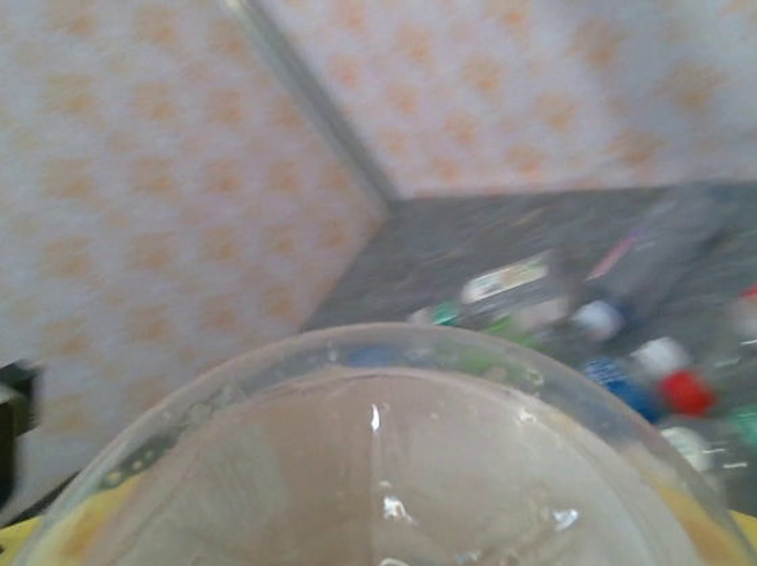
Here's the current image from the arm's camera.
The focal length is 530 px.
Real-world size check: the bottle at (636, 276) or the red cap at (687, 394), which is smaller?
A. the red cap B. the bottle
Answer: A
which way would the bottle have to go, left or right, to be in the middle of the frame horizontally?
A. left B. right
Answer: A
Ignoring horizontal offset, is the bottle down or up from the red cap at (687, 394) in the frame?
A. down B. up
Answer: B
